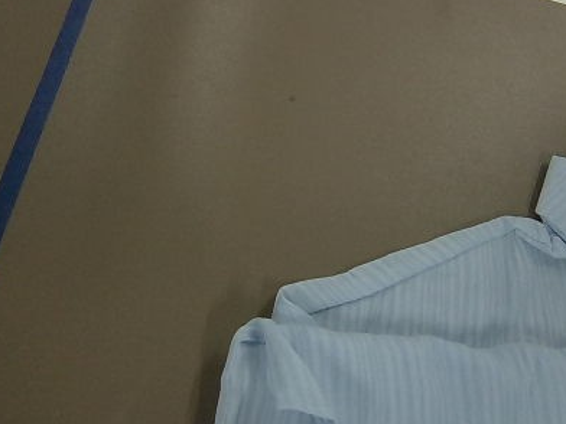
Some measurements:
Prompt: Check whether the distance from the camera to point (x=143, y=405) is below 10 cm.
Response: No

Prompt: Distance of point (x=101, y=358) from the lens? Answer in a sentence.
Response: Seen from the camera, point (x=101, y=358) lies at a depth of 29.8 cm.

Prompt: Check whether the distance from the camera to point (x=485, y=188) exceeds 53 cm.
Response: No

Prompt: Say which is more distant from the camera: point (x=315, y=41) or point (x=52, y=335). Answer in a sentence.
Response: Between point (x=315, y=41) and point (x=52, y=335), the object deeper in the scene is point (x=315, y=41).

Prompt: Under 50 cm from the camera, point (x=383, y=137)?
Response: Yes

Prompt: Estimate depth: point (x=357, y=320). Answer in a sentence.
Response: From the viewpoint of this photo, point (x=357, y=320) is 32.4 cm away.

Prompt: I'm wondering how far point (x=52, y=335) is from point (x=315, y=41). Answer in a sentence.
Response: Measured in 3D, the distance from point (x=315, y=41) to point (x=52, y=335) is 20.4 cm.

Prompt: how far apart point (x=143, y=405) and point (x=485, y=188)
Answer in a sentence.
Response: Between point (x=143, y=405) and point (x=485, y=188), the distance is 20.5 cm.

